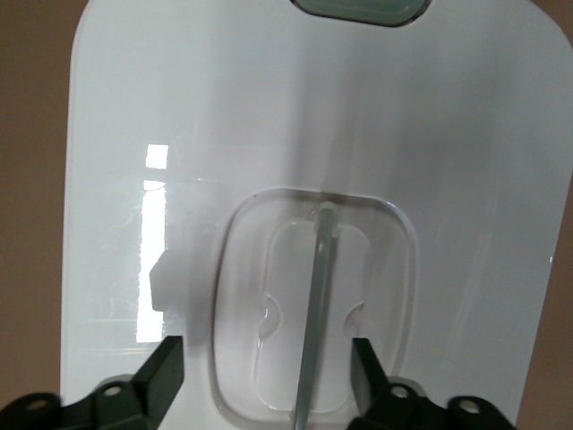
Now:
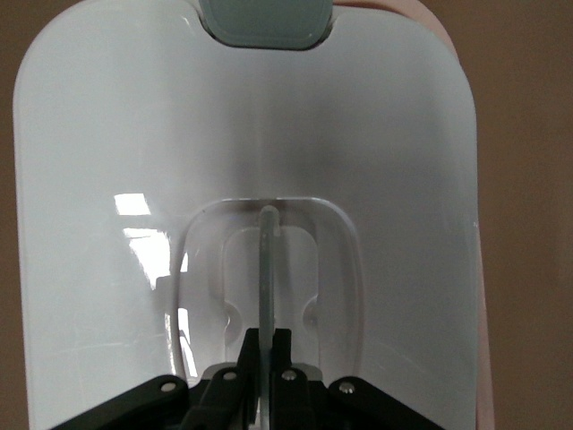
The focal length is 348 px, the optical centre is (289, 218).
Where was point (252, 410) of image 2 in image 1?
on the gripper
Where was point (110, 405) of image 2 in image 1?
on the gripper
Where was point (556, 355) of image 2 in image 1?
out of view
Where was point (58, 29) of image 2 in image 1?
out of view
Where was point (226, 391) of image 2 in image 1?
on the gripper
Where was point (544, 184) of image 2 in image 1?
out of view
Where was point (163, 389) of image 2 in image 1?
on the gripper
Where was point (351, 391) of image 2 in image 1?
on the gripper
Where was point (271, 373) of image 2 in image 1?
on the gripper
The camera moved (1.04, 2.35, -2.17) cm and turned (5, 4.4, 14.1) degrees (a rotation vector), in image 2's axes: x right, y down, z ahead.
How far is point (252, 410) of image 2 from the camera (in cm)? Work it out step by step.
In image 1: it moves with the camera, so can't triangulate
Depth ≈ 12.6 cm
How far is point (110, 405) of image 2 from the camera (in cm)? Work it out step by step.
In image 1: it moves with the camera, so can't triangulate
Depth ≈ 10.0 cm
